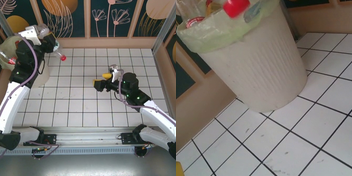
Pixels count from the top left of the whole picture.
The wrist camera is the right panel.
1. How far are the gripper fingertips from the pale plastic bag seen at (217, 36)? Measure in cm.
38.6
